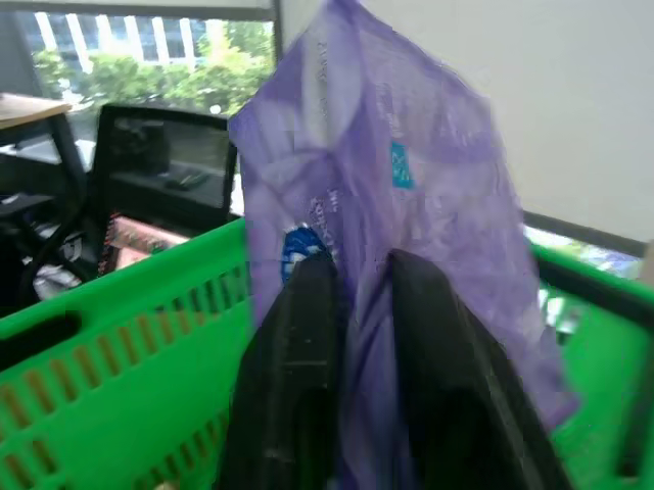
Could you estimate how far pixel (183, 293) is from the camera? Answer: About 25.1 cm.
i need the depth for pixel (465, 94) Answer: About 13.7 cm.
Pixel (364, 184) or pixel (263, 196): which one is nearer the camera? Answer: Pixel (364, 184).
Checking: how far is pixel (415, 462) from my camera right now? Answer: About 6.5 cm.
